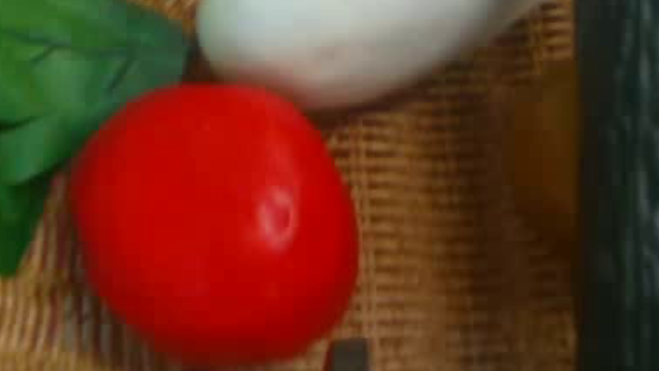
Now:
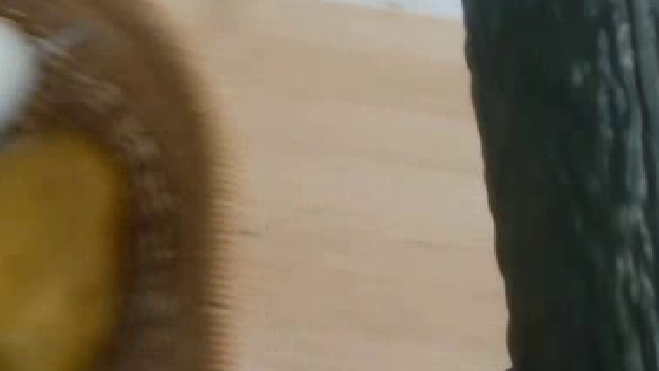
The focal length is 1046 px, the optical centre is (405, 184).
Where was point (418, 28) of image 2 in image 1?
out of view
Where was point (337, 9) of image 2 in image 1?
out of view
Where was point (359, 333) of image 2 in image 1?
out of view
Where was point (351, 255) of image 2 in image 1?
out of view
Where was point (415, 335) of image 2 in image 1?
out of view
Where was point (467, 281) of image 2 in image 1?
out of view
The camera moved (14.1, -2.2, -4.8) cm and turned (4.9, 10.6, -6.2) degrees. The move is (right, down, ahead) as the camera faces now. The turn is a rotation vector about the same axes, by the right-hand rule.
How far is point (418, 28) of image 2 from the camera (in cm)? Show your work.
In image 1: out of view, so can't triangulate
Estimated depth ≈ 44.7 cm
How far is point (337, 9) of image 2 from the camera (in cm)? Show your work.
In image 1: out of view, so can't triangulate
Estimated depth ≈ 44.5 cm
